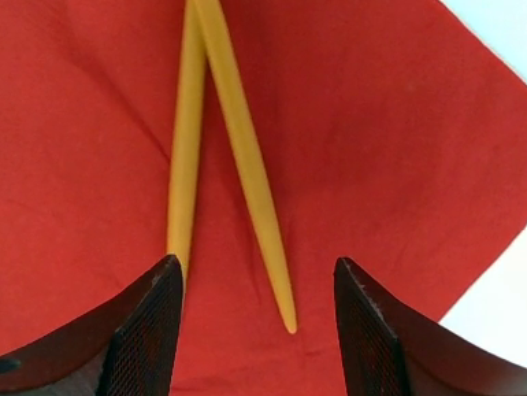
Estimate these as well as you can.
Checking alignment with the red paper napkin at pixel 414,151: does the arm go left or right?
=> right
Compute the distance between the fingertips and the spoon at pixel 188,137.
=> 0.052 m
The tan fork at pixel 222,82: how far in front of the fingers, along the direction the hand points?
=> 0.053 m
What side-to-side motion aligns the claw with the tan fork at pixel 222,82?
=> 0.011 m to the left
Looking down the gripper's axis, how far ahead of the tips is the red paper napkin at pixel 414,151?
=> 0.056 m
